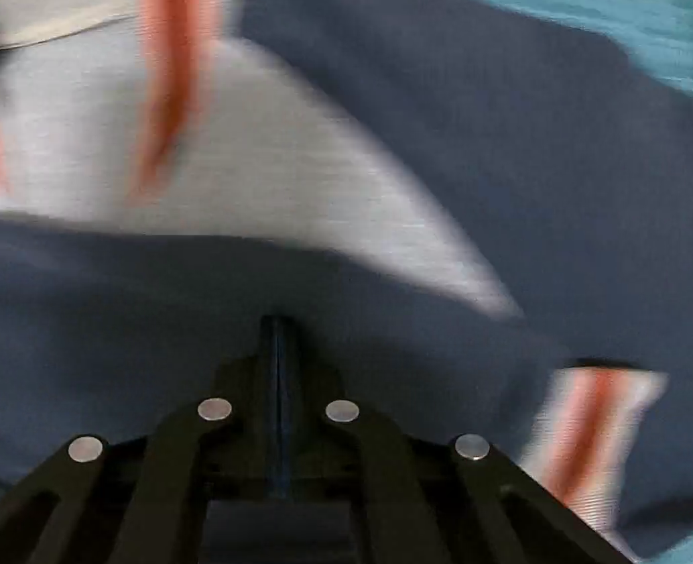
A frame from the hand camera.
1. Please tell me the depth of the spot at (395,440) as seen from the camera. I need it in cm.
7.8 cm.
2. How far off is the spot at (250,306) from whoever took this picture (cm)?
13.4 cm.
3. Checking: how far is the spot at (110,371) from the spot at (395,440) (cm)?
10.9 cm.
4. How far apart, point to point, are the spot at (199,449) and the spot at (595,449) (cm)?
14.8 cm.
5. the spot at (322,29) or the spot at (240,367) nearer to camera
The spot at (240,367).
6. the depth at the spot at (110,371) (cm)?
13.2 cm.
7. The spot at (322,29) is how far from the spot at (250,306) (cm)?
10.0 cm.
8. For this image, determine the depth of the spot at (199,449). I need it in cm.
7.1 cm.
